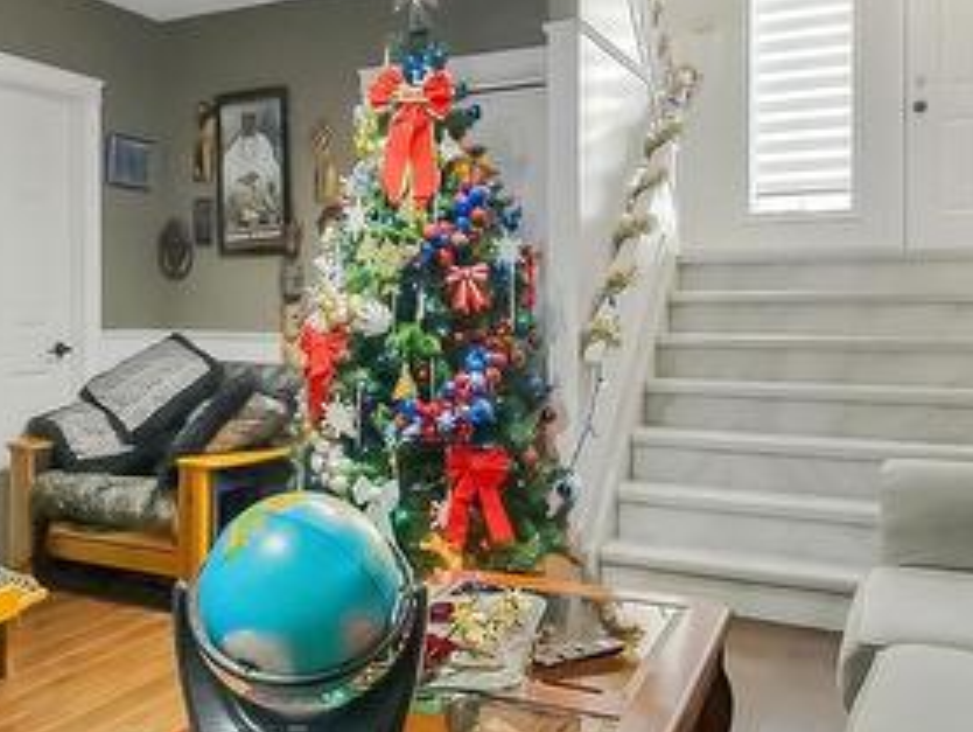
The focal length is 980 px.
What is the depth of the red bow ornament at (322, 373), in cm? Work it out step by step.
Endpoints: (338, 325), (308, 421)
Actual size ≈ 27.8 cm
Size in pixels = sqrt((338 - 308)^2 + (421 - 325)^2) = 101 px
Distance from the camera = focal length * actual size / size in pixels = 980 * 27.8 / 101 = 269.7 cm
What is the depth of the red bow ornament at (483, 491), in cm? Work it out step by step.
Endpoints: (463, 444), (463, 550)
Actual size ≈ 27.6 cm
Size in pixels = 550 - 444 = 106 px
Distance from the camera = focal length * actual size / size in pixels = 980 * 27.6 / 106 = 255.2 cm
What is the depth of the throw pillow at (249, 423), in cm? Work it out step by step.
Endpoints: (270, 396), (214, 453)
Actual size ≈ 30.2 cm
Size in pixels = sqrt((270 - 214)^2 + (453 - 396)^2) = 80 px
Distance from the camera = focal length * actual size / size in pixels = 980 * 30.2 / 80 = 369.9 cm
